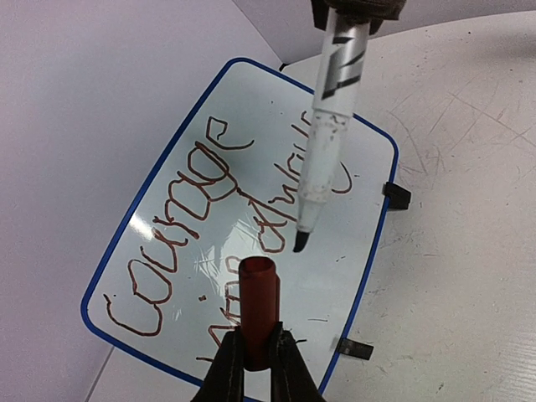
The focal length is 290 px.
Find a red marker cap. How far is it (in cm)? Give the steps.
Location: (260, 296)
Edge pixels: (240, 314), (279, 312)
Size in the image = sqrt((279 - 240)**2 + (314 - 312)**2) = 39 px
Real size ~ 1.2 cm
Distance from the camera = focal length * real size / size in the image = 290 * 1.2 / 39 = 8.9 cm
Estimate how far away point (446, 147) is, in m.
0.286
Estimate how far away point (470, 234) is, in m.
0.217
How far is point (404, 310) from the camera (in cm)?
22.1
